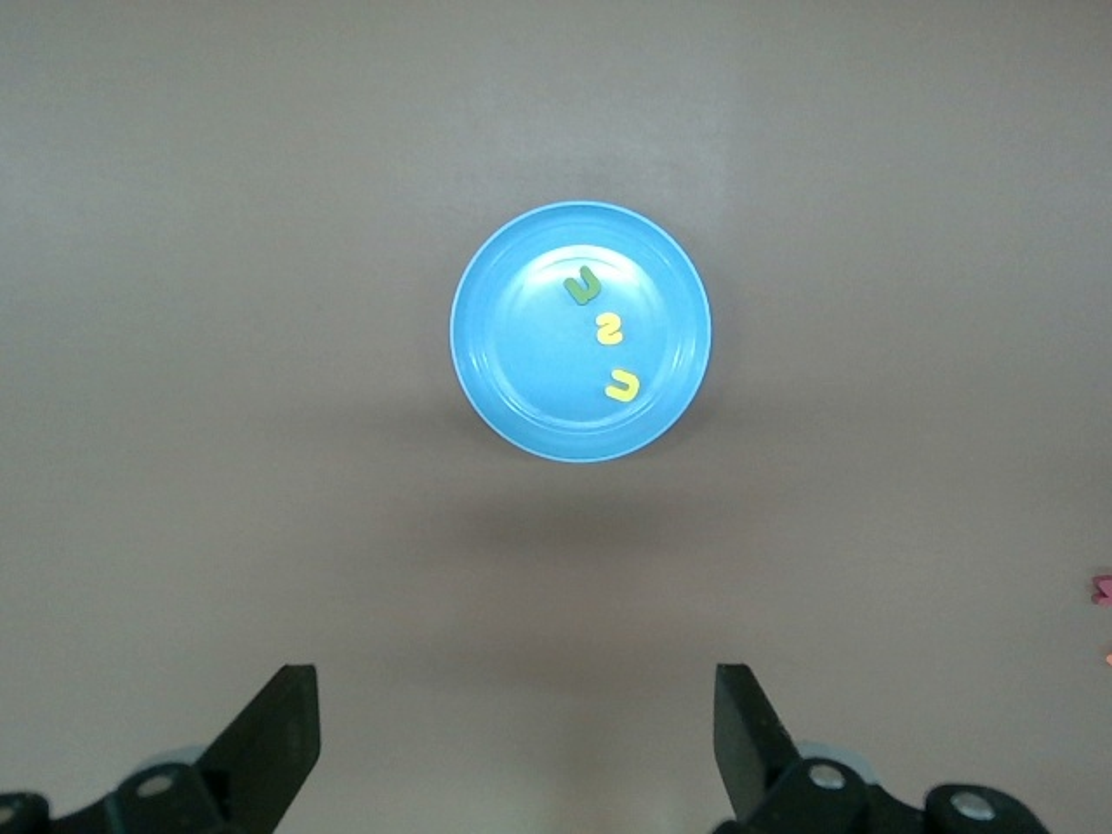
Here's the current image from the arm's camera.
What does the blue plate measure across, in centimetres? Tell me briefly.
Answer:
roughly 19.6 centimeters
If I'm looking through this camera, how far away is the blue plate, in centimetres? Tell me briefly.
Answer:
Around 52.3 centimeters.
